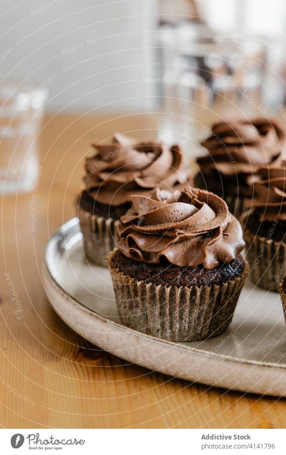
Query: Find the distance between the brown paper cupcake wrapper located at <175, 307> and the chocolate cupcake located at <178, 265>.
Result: 0.9 inches
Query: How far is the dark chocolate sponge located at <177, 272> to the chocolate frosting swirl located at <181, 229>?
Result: 0.9 inches
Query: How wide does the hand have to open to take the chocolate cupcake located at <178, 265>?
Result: 2.8 inches
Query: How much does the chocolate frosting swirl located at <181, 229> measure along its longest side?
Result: 2.5 inches
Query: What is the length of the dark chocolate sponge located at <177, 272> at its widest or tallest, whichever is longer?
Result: 2.5 inches
